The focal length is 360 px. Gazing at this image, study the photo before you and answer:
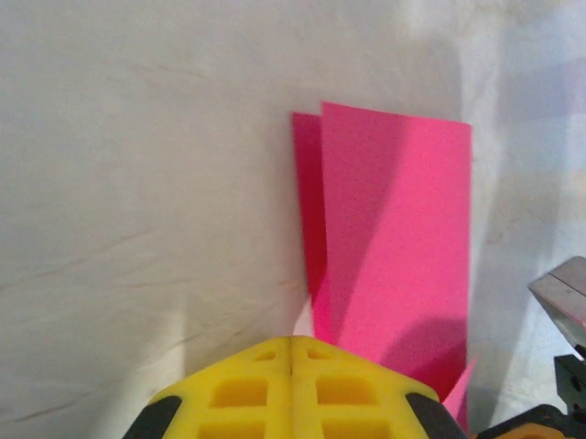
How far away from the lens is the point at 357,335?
0.108m

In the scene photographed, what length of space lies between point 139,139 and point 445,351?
13.8 centimetres

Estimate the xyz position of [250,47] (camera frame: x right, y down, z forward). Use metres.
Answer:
(-0.010, -0.044, 0.091)

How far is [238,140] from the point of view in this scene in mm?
89

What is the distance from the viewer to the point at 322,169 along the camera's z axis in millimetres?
101

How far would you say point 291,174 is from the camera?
10.0 centimetres

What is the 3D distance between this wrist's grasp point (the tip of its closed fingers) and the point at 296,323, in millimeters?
10

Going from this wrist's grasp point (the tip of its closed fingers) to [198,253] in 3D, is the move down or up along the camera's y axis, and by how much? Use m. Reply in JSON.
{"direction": "up", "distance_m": 0.028}

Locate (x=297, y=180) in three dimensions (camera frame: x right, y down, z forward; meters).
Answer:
(0.003, -0.011, 0.101)

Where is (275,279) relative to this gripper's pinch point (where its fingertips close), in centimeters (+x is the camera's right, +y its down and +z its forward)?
(-0.4, -2.0, 0.3)

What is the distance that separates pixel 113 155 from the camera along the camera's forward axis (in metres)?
0.070

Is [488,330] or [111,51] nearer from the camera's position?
[111,51]

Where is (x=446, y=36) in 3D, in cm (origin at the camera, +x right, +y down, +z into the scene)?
(7.1, -8.3, 16.0)

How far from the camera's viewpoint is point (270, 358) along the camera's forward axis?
0.263ft

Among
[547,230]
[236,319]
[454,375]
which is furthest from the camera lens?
[547,230]

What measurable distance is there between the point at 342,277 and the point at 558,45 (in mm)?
311

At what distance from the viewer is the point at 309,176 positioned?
0.104m

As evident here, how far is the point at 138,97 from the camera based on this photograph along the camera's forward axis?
0.240ft

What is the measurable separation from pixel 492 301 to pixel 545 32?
20.9cm

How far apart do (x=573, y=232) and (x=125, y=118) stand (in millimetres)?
378

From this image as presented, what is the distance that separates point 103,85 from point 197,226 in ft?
0.110

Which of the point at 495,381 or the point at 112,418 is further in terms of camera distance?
the point at 495,381

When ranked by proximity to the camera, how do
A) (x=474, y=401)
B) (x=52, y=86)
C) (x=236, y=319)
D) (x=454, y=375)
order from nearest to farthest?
(x=52, y=86), (x=236, y=319), (x=454, y=375), (x=474, y=401)

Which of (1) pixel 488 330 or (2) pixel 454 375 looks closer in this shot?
(2) pixel 454 375

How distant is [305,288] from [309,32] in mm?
75

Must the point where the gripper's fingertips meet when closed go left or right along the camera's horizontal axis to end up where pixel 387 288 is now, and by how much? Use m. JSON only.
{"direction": "right", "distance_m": 0.032}

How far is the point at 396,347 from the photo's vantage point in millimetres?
121
